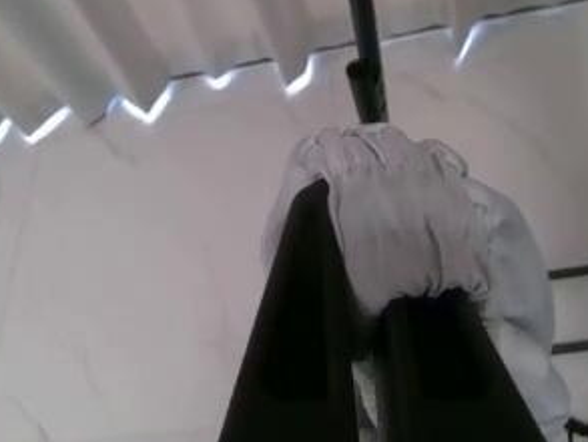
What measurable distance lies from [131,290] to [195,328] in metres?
0.184

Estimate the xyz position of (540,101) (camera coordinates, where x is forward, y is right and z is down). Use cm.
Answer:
(142.8, 54.2, -26.2)

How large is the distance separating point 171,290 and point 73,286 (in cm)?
24.1

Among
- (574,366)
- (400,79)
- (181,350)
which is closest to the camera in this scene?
(574,366)

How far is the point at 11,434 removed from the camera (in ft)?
4.353

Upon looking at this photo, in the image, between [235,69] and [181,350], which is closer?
[181,350]

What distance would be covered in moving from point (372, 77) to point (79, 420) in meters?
1.025

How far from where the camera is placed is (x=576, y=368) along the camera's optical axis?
115.0 centimetres

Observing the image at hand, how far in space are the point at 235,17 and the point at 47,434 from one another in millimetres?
995

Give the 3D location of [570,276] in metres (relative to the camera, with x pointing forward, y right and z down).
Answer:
(1.225, 0.520, 0.104)

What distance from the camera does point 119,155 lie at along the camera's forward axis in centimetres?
161.7

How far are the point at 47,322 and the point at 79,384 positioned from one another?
176mm

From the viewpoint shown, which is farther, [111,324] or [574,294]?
[111,324]

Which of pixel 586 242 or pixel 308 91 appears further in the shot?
pixel 308 91

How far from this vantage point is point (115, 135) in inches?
65.07

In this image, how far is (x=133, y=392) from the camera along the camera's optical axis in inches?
51.81

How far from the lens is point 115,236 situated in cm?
150.7

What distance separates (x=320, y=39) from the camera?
5.222 ft

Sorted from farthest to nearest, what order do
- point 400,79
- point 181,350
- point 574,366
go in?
point 400,79 → point 181,350 → point 574,366

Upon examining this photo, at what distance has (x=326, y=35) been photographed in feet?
5.189

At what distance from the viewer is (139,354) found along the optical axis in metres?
1.353

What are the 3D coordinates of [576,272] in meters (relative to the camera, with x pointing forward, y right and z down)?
(1.226, 0.532, 0.097)
